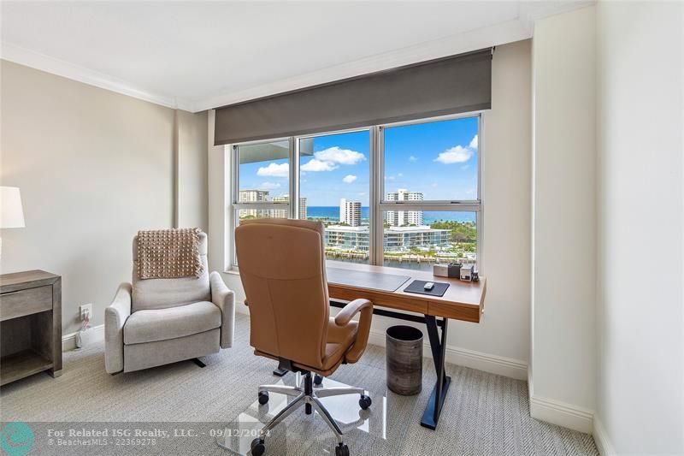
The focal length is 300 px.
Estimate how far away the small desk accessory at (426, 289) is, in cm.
190.5
